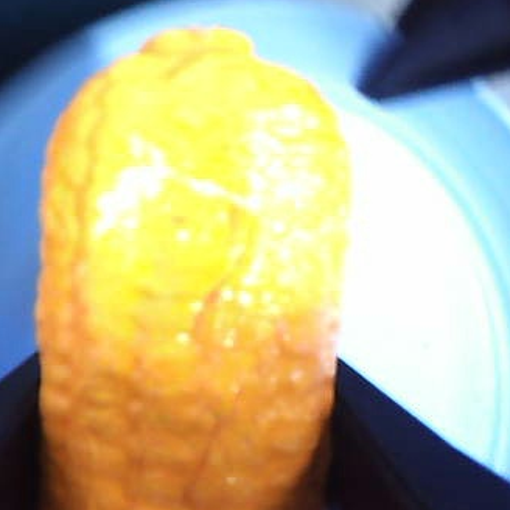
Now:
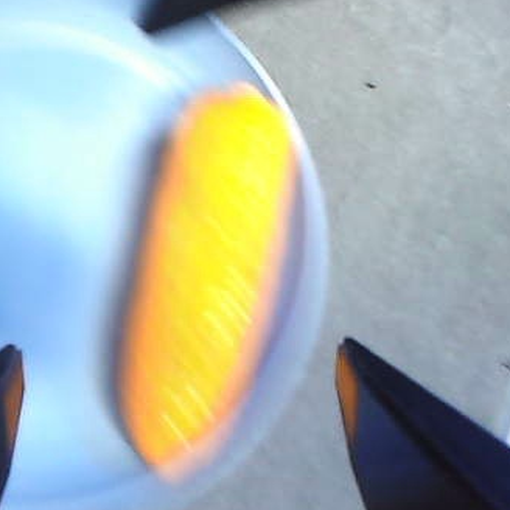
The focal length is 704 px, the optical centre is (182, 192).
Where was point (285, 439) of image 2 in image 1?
hidden
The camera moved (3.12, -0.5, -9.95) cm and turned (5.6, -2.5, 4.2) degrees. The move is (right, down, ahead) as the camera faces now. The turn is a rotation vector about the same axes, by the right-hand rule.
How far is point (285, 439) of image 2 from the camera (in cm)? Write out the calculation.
In image 1: hidden, so can't triangulate
Estimated depth ≈ 32.5 cm
